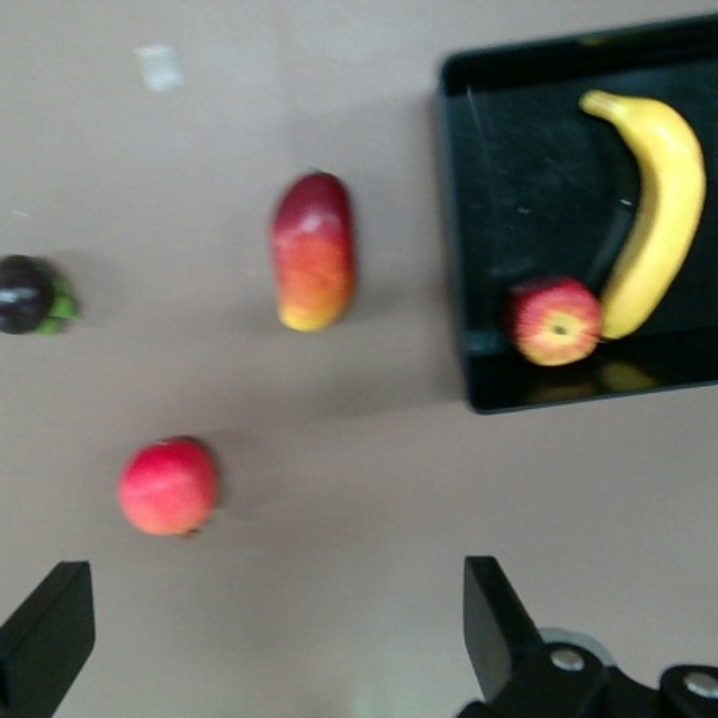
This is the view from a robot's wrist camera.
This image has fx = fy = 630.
**farther from the fingertips — the banana at (x=658, y=134) or the apple at (x=553, y=315)? Answer in JSON.**
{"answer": "banana"}

**Which way must the banana at (x=658, y=134) move to reach the pomegranate at (x=171, y=483), left or right? Answer in JSON.**
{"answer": "left"}

**If the robot picked up the banana at (x=658, y=134) and carried it over to the pomegranate at (x=171, y=483), would it move up or down in the image? Answer in JSON.**
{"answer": "down"}

